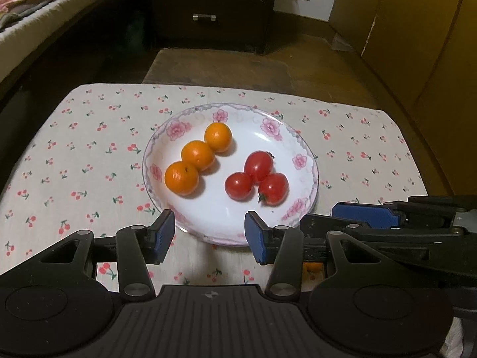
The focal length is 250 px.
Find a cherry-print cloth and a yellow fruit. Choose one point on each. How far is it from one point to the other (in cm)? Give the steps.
Cherry-print cloth: at (78, 177), depth ≈ 26.6 cm
Yellow fruit: at (218, 135), depth ≈ 28.0 cm
Offset in the image plane ≈ 17.3 cm
Depth offset = 28.0 − 26.6 = 1.4 cm
Distance = √(offset in the image plane² + depth offset²) = √(17.3² + 1.4²) = 17.4 cm
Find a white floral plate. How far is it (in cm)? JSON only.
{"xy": [207, 214], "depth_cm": 24.4}
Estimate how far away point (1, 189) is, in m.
0.24
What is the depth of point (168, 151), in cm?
27.9
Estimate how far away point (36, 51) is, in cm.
33.2
